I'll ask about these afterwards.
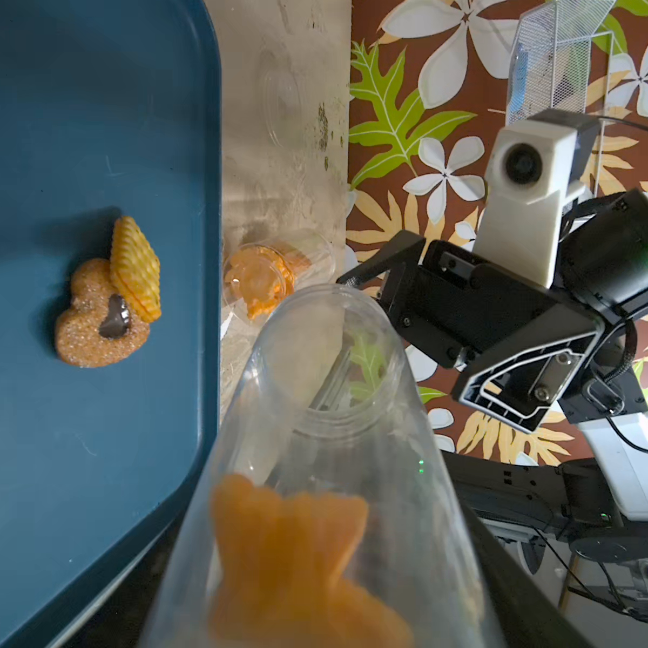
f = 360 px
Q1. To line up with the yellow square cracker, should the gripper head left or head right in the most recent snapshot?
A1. left

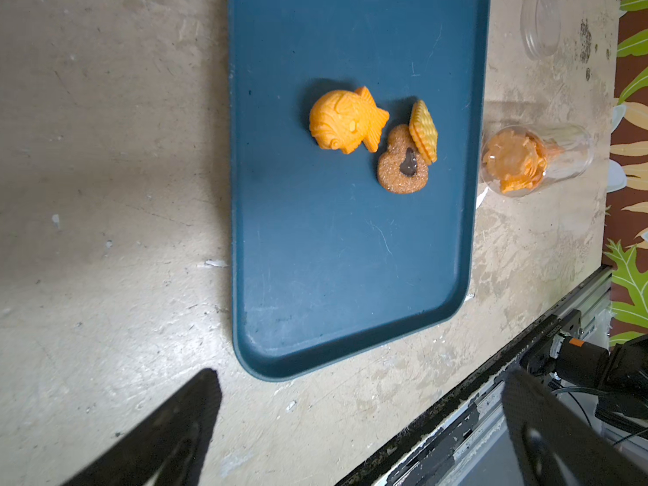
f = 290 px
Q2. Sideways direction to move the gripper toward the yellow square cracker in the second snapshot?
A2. right

